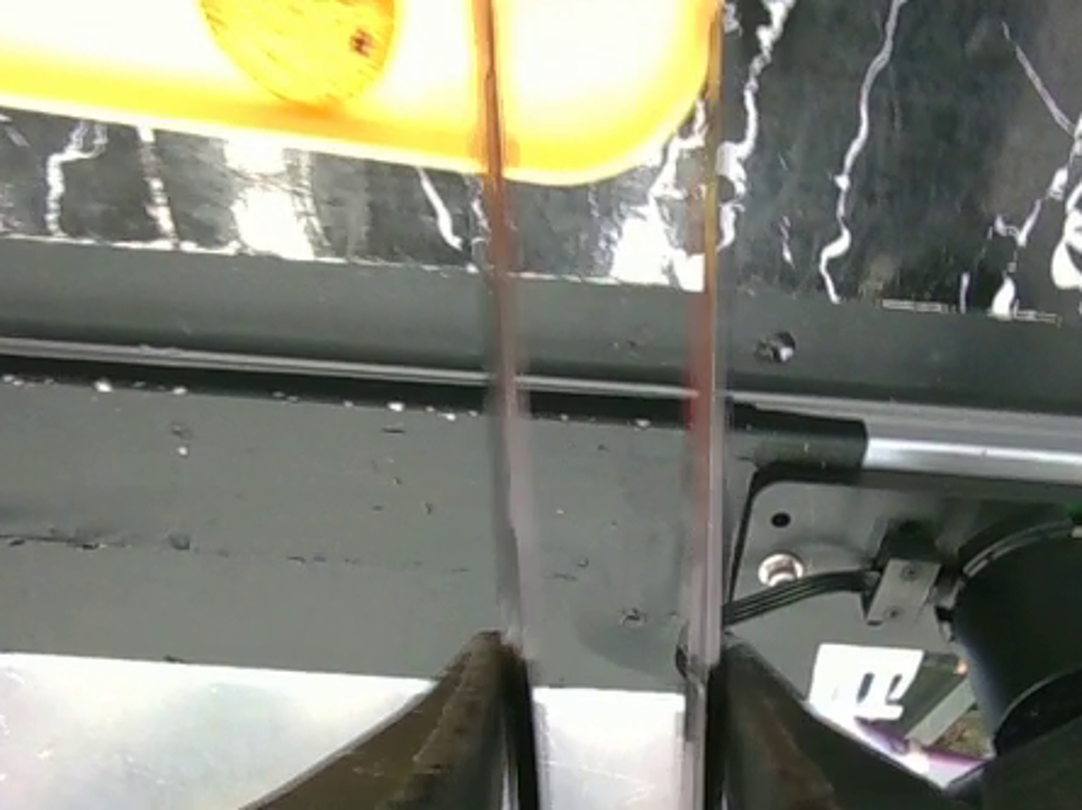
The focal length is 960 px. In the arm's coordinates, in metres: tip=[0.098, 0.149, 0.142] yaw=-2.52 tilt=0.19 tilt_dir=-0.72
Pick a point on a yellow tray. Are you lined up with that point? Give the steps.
Yellow tray: at (37, 27)
Where the gripper would land: (642, 288)
Offset right in the image ≈ -0.136 m
Offset up in the image ≈ 0.066 m
Image right, in the arm's axes = (cos(yaw), sin(yaw)) = (cos(-2.52), sin(-2.52)) = (-0.813, -0.582)
Image up, in the arm's axes = (-sin(yaw), cos(yaw)) = (0.582, -0.813)
Move = offset right × image right + offset up × image up = -0.136 × (-0.813, -0.582) + 0.066 × (0.582, -0.813) = (0.149, 0.025) m
Goal = tip + move = (0.098, 0.149) + (0.149, 0.025) = (0.247, 0.174) m
Length of the move = √(0.149² + 0.025²) = 0.151 m
Lined up (within 0.02 m)? 0.151 ≥ 0.02, so no
